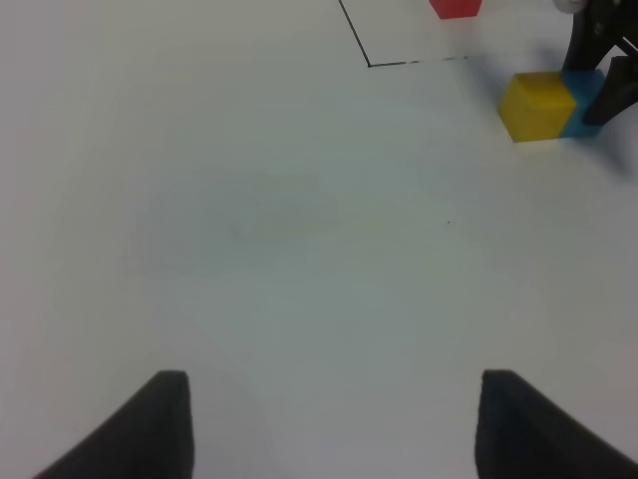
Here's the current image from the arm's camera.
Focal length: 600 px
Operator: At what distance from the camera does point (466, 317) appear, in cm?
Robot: around 39.0cm
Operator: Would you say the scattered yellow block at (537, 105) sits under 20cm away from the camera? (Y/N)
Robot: N
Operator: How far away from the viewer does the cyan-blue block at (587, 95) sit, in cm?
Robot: around 46.9cm
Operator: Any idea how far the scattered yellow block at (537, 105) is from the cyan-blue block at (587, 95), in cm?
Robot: around 4.3cm
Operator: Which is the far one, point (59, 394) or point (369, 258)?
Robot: point (369, 258)
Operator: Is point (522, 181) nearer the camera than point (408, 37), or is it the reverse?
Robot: point (522, 181)
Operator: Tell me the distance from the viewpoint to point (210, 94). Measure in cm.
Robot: around 48.7cm
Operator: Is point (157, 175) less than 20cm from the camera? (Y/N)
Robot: N
